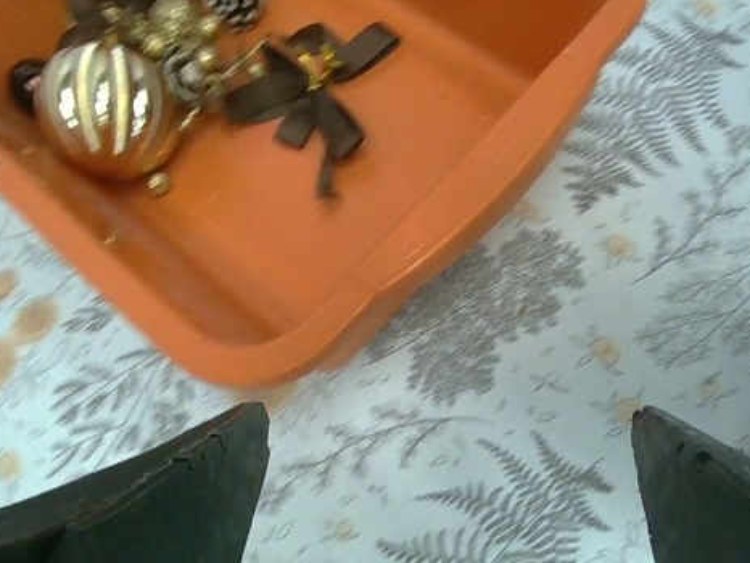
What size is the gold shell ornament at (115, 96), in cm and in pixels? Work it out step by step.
True span ≈ 7.4 cm
Edges: (77, 165), (141, 53)
Span in the image = sqrt((141 - 77)^2 + (165 - 53)^2) = 129 px
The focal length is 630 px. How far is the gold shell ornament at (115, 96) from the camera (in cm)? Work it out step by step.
Distance = focal length * true span / span in the image = 630 * 7.4 / 129 = 36.1 cm
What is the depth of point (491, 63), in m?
0.391
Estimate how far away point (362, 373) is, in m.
0.346
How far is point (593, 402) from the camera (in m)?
0.324
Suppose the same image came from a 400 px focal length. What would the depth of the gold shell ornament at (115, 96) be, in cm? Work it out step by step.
Distance = focal length * true span / span in the image = 400 * 7.4 / 129 = 22.9 cm
